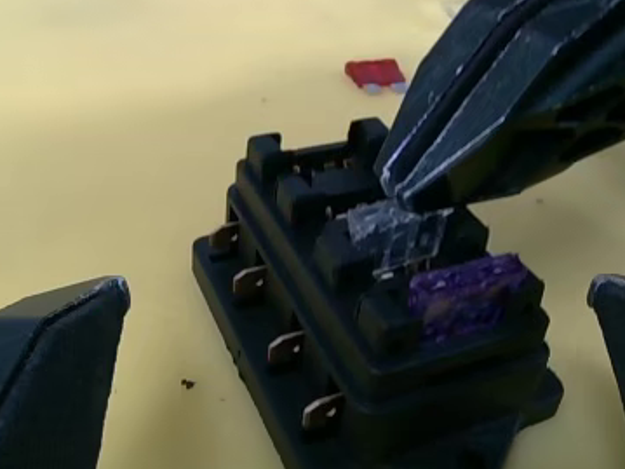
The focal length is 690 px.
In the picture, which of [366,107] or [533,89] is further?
[366,107]

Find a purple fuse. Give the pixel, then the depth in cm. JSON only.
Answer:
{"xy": [472, 290], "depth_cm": 10.5}

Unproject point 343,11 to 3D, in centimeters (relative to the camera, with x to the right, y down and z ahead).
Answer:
(1.4, -10.3, 31.4)

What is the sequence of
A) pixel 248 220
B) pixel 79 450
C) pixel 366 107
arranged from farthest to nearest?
pixel 366 107 → pixel 248 220 → pixel 79 450

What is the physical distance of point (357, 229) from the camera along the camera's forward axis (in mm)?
113

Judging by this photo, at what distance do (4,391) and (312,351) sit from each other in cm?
6.1

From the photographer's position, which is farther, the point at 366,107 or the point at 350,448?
the point at 366,107

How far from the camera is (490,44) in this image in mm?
103

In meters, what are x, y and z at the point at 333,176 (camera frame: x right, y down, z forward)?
(0.004, -0.011, 0.134)

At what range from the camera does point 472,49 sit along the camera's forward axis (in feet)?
0.340

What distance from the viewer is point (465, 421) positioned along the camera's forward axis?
115mm

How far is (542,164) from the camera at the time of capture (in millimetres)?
104

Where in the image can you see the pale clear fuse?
[392, 232]

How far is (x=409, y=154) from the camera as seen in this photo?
10.5 cm

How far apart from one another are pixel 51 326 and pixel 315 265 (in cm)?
5.2

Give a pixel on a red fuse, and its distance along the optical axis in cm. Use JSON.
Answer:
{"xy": [375, 75], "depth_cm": 25.1}

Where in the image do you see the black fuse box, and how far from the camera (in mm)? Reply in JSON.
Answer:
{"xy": [378, 349], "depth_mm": 105}

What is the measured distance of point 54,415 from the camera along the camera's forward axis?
0.237 feet

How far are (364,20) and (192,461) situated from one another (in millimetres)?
234

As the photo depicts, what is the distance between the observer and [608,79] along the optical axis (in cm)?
9.4
